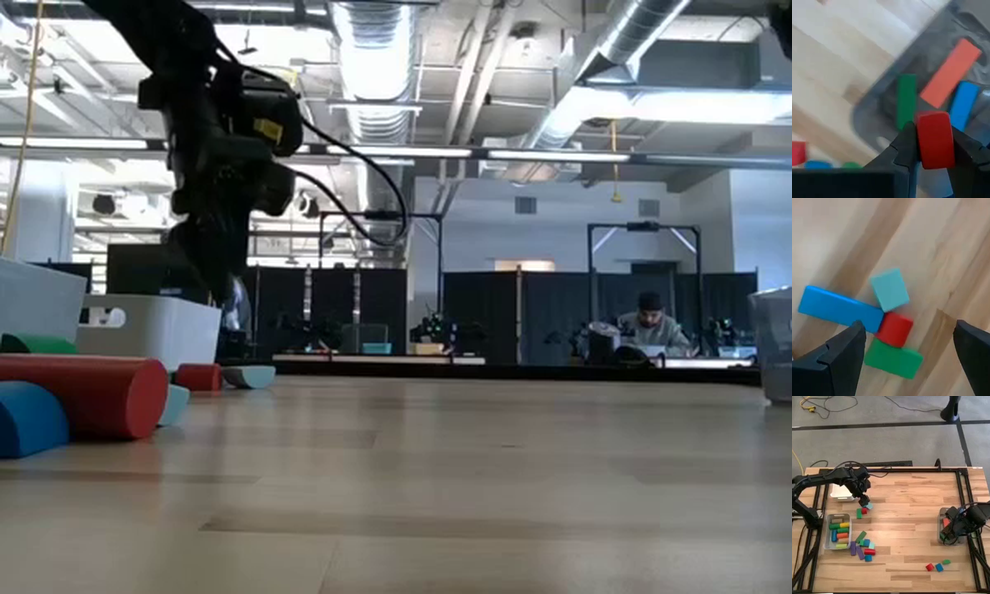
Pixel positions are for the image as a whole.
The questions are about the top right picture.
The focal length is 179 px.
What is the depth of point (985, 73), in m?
0.242
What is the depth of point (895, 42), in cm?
23.5
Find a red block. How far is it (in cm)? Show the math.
Location: (934, 137)
Opposite edges: (932, 111), (939, 168)
Size in the image = sqrt((939 - 932)**2 + (168 - 111)**2) = 57 px
Physical size ~ 2.6 cm
Depth = focal length * physical size / size in the image = 179 * 2.6 / 57 = 8.2 cm
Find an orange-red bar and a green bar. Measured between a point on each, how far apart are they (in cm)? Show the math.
Orange-red bar: pixel (950, 72), depth ~ 22.3 cm
Green bar: pixel (907, 101), depth ~ 23.0 cm
Offset across the image ~ 6.5 cm
Depth offset = 23.0 - 22.3 = 0.7 cm
Distance = sqrt(offset across the image**2 + depth offset**2) = sqrt(6.5**2 + 0.7**2) = 6.5 cm
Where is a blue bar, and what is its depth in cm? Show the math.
Location: (963, 104)
Opposite edges: (952, 101), (971, 109)
Size in the image = sqrt((971 - 952)**2 + (109 - 101)**2) = 21 px
Physical size ~ 2.7 cm
Depth = focal length * physical size / size in the image = 179 * 2.7 / 21 = 23.0 cm
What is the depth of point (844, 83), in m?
0.245
